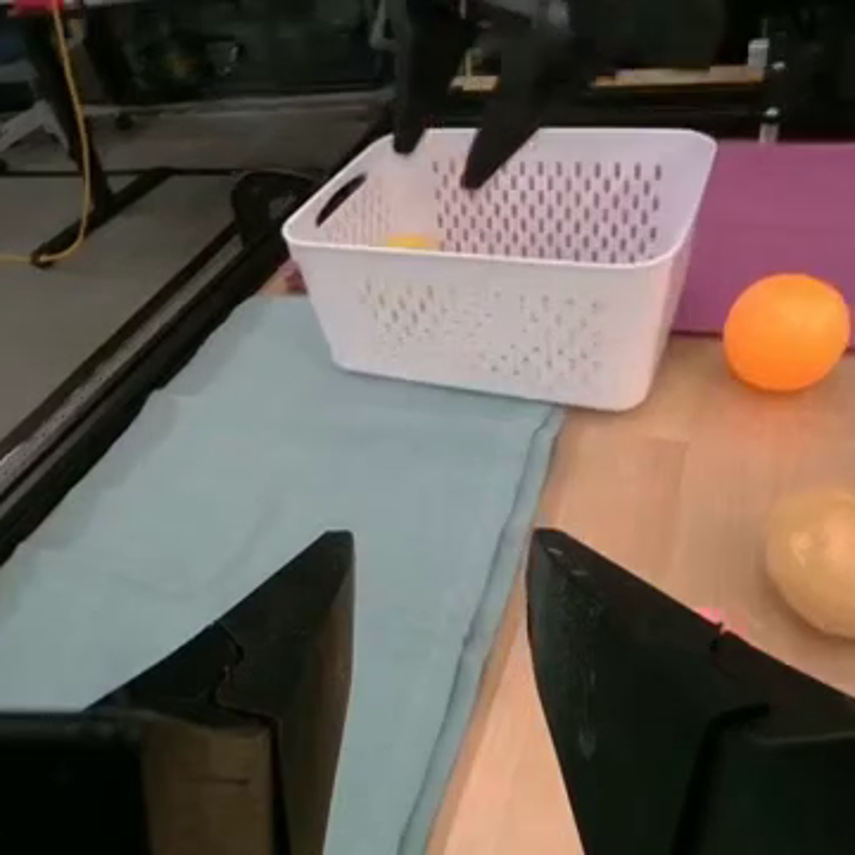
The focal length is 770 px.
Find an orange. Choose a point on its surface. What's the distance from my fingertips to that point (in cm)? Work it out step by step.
Where the fingertips would meet: pixel (446, 570), depth: about 11.0 cm
Orange: pixel (787, 319), depth: about 33.8 cm
Forward = object depth - fingertip depth = 33.8 - 11.0 = 22.8 cm
Right of the fingertips: about 17.2 cm
Down from the fingertips: about -7.0 cm
Total distance = sqrt(forward^2 + right^2 + down^2) = sqrt(22.8^2 + 17.2^2 + (-7.0)^2) = 29.4 cm
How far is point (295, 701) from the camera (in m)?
0.07
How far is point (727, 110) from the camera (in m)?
0.59
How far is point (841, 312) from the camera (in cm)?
33.6
